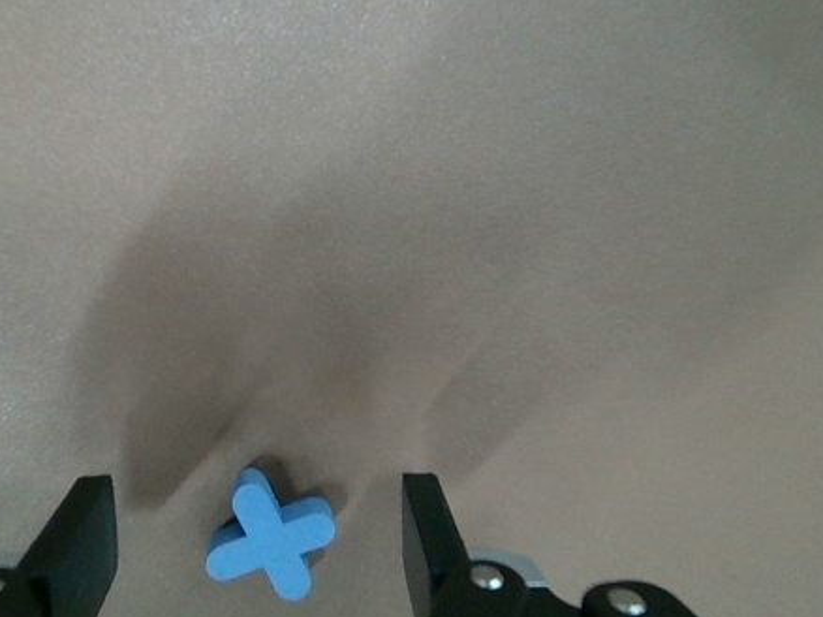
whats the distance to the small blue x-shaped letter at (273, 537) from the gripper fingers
8 millimeters
